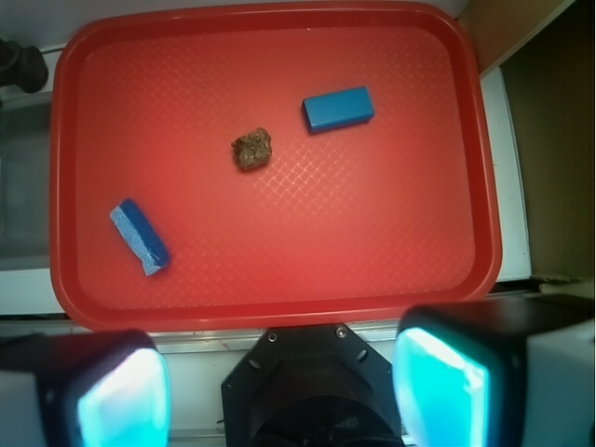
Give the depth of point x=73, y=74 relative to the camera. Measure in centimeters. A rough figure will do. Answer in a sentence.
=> I'd say 29 centimeters.
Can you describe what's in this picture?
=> A red tray holding two blue blocks and a small crumpled brown lump is seen from above, with dark gripper parts and two glowing cyan patches at the bottom edge.
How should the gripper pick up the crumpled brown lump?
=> Gently, with a light squeeze.
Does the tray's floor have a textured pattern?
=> Yes, its floor has a textured pattern.
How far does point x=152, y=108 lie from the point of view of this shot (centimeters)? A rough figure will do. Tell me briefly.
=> 30 centimeters or so.
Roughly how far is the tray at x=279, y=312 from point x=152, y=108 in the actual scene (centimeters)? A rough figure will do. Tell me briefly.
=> Straight line: 23 centimeters.
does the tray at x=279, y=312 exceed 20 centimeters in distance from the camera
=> yes
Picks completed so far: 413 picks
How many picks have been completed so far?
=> So far, 413 picks have been completed.
